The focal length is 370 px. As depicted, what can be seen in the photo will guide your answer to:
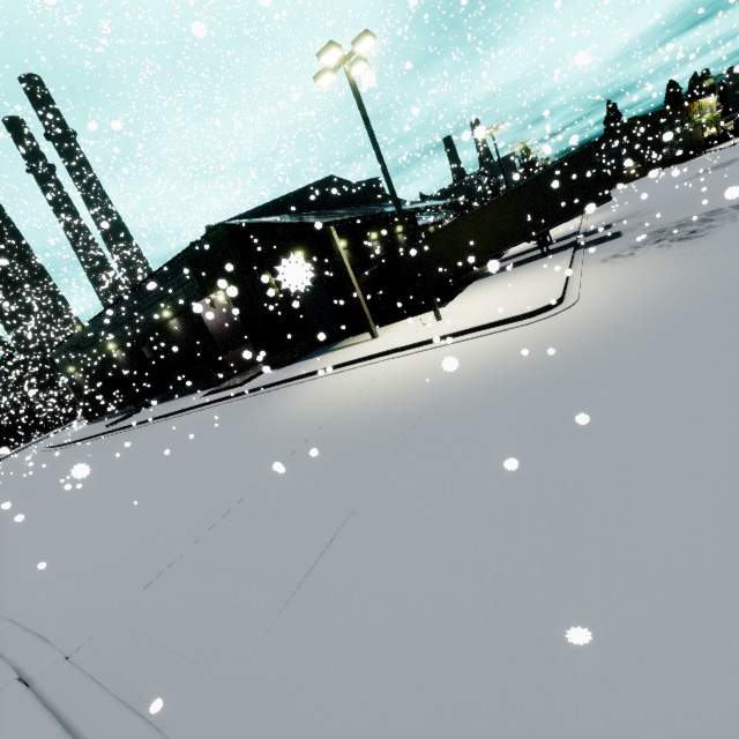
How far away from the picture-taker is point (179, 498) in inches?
344

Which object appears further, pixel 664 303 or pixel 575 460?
pixel 664 303

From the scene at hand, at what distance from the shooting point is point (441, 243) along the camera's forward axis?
71.8 ft

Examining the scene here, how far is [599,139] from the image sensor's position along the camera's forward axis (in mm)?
68562

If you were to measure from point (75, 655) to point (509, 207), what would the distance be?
72.8 ft

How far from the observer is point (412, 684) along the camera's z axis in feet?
9.53

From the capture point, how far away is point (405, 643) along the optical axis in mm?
3232

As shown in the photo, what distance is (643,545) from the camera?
320 cm

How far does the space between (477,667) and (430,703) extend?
43 centimetres

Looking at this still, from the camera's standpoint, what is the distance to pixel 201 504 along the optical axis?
7922 mm

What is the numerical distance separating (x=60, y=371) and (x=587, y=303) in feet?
146

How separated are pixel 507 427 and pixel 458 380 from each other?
2.89 meters

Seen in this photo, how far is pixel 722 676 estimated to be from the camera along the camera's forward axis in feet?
7.39

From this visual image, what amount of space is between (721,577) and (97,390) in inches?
1649

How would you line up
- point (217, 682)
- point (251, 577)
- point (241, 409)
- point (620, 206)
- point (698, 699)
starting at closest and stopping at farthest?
point (698, 699) → point (217, 682) → point (251, 577) → point (241, 409) → point (620, 206)

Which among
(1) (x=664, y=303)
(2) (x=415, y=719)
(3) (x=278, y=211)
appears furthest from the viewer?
(3) (x=278, y=211)

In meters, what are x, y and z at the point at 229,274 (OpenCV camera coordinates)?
(-7.46, -5.06, 19.64)

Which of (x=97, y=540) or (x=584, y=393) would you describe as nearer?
(x=584, y=393)

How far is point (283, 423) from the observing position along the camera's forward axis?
11.2 metres

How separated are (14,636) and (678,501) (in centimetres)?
924

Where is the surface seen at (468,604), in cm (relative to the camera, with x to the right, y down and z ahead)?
(89, 212, 334)

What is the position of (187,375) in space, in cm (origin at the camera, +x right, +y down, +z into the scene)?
(-1277, 45, 2595)
